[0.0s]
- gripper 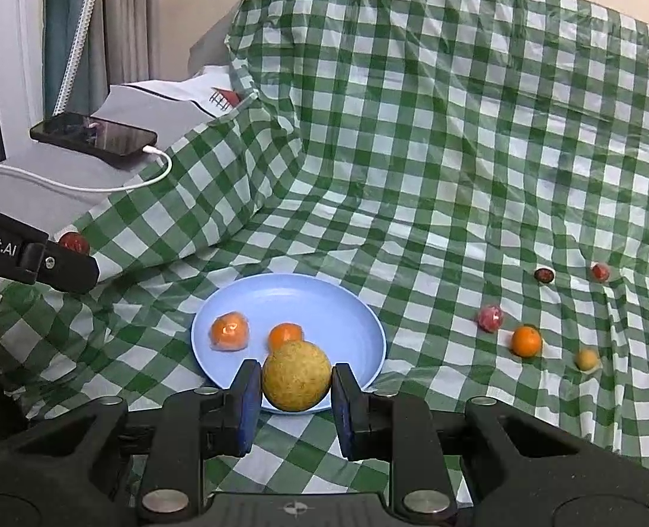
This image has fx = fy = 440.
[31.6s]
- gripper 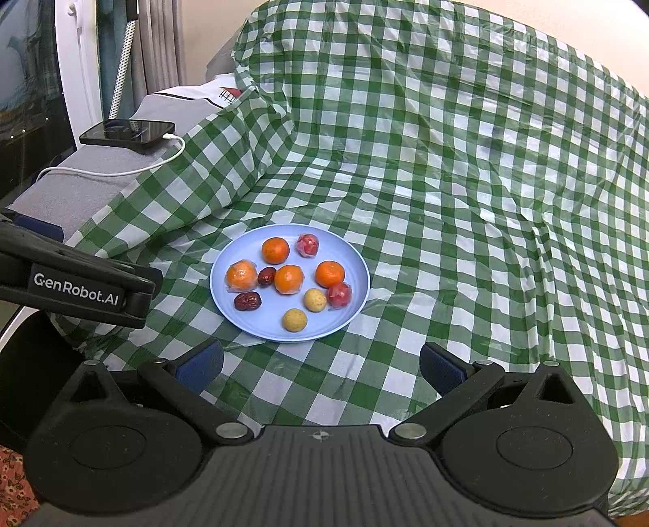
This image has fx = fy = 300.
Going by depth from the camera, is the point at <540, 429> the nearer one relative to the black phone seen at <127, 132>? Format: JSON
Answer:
{"value": true}
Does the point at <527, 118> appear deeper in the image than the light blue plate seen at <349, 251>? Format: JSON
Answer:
{"value": true}
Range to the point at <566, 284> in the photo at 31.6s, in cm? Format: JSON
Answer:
{"value_cm": 42.1}
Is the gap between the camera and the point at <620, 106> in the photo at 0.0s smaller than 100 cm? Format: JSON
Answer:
{"value": true}
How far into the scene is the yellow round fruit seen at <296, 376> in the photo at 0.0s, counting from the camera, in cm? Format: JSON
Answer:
{"value_cm": 13.2}
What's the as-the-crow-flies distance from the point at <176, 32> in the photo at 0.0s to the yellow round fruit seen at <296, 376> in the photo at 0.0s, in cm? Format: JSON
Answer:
{"value_cm": 118.3}
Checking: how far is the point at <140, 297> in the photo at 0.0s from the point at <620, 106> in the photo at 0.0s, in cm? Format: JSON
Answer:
{"value_cm": 81.2}
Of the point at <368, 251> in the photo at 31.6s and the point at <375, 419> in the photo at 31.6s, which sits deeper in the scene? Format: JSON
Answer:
{"value": "point at <368, 251> in the photo at 31.6s"}
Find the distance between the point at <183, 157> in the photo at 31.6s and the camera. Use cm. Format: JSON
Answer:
{"value_cm": 39.0}
